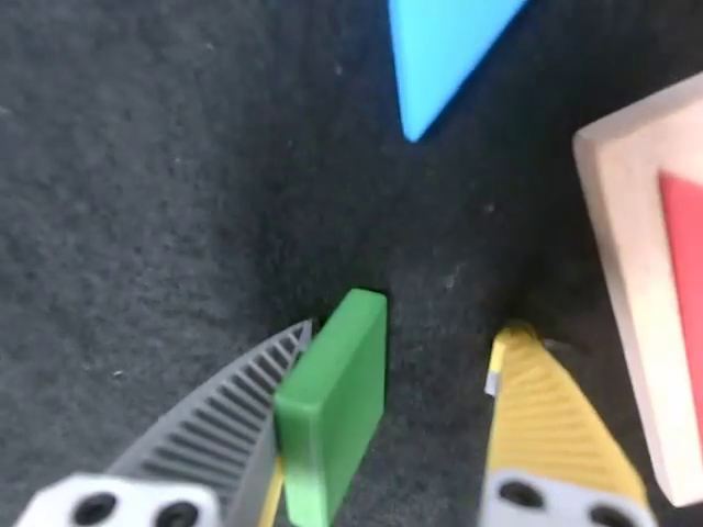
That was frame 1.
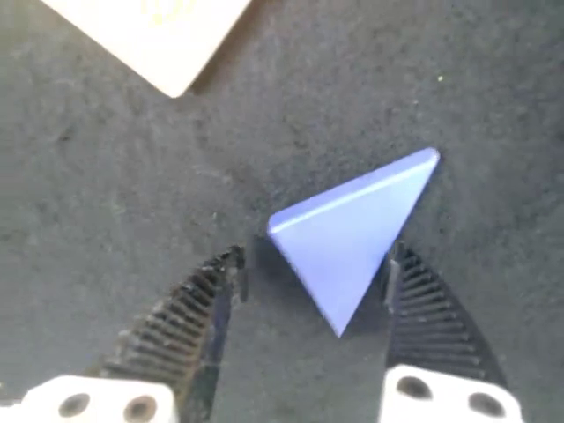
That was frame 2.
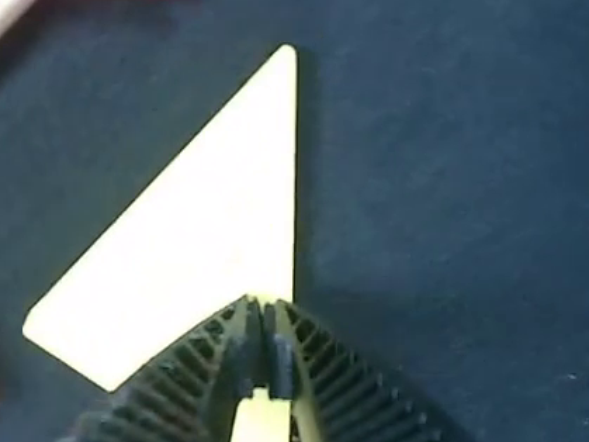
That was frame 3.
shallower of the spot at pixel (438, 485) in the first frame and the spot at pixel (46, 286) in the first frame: the spot at pixel (46, 286) in the first frame
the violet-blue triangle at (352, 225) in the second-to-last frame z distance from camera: 11 cm
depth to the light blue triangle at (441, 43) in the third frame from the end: 8 cm
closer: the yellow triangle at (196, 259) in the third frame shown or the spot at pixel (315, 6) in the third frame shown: the spot at pixel (315, 6) in the third frame shown
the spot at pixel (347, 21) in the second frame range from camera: 9 cm
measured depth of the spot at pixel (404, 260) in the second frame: 11 cm
